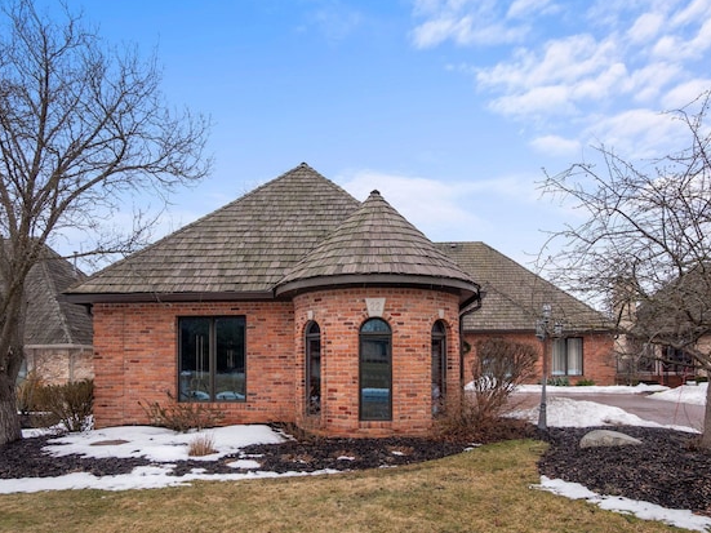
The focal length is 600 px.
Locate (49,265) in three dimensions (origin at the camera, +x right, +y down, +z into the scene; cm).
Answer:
(-1078, -4, 2124)

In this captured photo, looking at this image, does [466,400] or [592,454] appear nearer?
[592,454]

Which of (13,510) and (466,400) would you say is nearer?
(13,510)

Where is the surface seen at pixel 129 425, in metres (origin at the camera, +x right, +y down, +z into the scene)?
(-4.52, 3.18, 12.00)

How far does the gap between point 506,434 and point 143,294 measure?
24.2 ft

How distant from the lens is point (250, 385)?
11.9m

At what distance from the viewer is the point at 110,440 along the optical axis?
1044 centimetres

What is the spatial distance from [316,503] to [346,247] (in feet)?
17.3

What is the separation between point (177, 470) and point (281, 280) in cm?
409

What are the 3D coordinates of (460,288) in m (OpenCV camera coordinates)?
(1.92, 0.40, 10.88)

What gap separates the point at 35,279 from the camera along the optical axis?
2053 cm

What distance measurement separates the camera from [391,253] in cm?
1042

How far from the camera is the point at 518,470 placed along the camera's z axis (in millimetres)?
7894

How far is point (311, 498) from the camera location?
6584 mm

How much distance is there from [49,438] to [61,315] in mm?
8513

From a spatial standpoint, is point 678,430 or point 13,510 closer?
point 13,510

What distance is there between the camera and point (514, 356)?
36.0 ft

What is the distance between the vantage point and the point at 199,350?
12.2 meters

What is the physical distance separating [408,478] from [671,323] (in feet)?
12.0

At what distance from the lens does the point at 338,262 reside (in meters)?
10.3

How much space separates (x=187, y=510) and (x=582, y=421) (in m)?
9.38

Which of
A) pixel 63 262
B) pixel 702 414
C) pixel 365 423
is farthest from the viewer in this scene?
pixel 63 262

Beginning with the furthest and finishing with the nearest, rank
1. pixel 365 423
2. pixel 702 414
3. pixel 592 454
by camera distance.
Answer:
pixel 702 414 > pixel 365 423 > pixel 592 454
